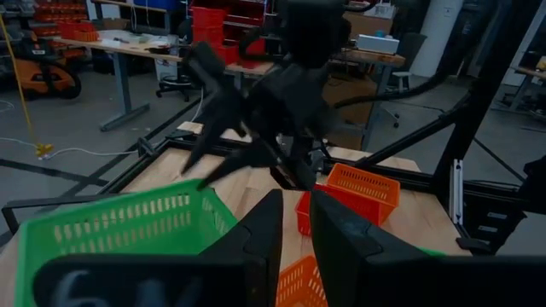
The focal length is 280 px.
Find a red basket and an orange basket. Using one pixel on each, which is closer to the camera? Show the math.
Red basket: at (209, 17), depth ≈ 201.0 cm
Orange basket: at (376, 188), depth ≈ 65.8 cm
Compare the depths: 65.8 < 201.0
Answer: orange basket
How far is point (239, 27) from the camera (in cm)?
336.6
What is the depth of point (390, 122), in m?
3.51
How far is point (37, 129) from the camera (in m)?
2.51
